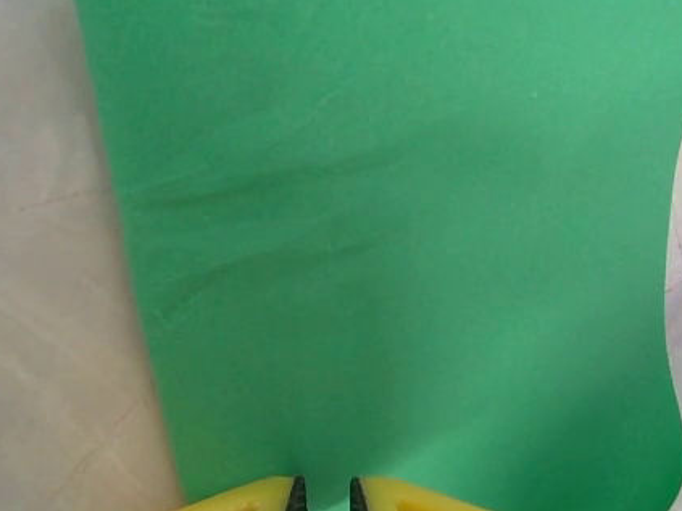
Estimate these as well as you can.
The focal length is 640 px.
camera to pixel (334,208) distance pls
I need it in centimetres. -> Approx. 8 centimetres.
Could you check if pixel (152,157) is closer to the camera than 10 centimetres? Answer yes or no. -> Yes.
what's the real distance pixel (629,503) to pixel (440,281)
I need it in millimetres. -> Approx. 90 millimetres.
